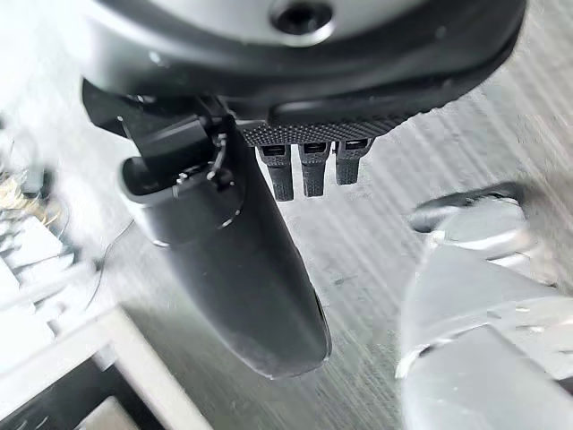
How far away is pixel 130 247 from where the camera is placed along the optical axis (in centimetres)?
100.0

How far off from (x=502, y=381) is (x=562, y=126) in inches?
21.93

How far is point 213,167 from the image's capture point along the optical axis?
63 millimetres

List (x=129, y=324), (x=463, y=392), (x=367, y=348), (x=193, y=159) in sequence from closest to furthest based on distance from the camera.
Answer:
1. (x=193, y=159)
2. (x=463, y=392)
3. (x=367, y=348)
4. (x=129, y=324)

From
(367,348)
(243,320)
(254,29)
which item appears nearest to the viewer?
(254,29)

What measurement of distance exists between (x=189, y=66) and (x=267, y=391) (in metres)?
1.052

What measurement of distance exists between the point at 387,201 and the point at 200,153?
62.6 centimetres

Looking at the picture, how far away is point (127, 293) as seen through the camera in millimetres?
1067

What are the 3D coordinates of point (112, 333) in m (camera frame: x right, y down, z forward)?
(-0.634, 0.405, 0.997)

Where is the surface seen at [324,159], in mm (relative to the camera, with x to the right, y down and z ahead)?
(21, -33, 140)

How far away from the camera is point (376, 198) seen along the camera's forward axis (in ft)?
2.097

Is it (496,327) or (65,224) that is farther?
(65,224)

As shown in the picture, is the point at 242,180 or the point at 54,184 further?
the point at 54,184

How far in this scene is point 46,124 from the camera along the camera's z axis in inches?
39.87

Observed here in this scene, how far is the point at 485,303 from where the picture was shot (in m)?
0.238

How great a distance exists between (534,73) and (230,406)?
1.254 metres

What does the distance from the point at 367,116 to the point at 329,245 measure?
0.667 meters

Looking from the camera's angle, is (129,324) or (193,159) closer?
(193,159)

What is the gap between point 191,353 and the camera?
1.007 meters

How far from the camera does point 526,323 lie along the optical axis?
213mm

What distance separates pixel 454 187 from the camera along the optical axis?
56.8cm

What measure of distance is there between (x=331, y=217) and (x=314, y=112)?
645 millimetres

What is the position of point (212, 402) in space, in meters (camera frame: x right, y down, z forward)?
(-0.273, 0.679, 1.026)
